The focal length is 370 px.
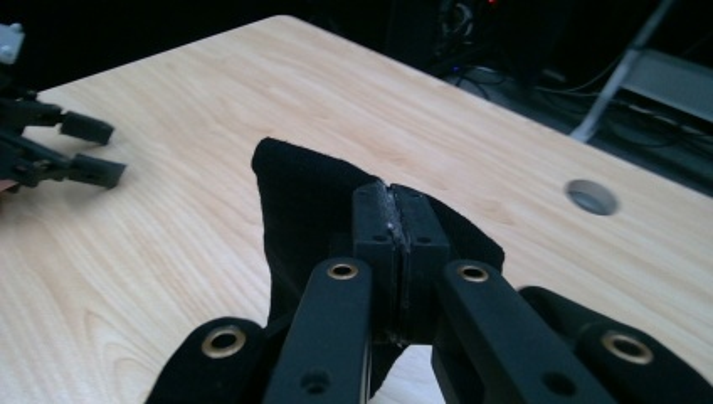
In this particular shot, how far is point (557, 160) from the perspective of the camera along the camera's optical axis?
1.294ft

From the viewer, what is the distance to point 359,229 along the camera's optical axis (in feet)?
0.276

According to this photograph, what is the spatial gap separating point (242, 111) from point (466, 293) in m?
0.407

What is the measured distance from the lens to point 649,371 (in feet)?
0.167

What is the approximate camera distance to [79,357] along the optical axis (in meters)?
0.229

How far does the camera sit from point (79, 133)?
13.73 inches

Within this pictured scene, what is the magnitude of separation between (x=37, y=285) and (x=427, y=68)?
1.577 meters

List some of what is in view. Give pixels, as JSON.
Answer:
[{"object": "fabric", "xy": [311, 194]}]

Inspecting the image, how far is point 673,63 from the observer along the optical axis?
119.4 centimetres

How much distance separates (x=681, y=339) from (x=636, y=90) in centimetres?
137.0

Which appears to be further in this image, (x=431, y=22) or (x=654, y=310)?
(x=431, y=22)

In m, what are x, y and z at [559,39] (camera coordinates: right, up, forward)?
(0.698, 0.557, 1.246)

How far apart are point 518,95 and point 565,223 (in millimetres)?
1559

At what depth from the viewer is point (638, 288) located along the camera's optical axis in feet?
0.943

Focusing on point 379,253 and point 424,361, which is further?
point 424,361

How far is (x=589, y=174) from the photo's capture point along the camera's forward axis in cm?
38.1

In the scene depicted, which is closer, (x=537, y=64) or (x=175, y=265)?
(x=175, y=265)

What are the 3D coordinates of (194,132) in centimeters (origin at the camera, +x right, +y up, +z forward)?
(-17.4, 7.5, 39.3)
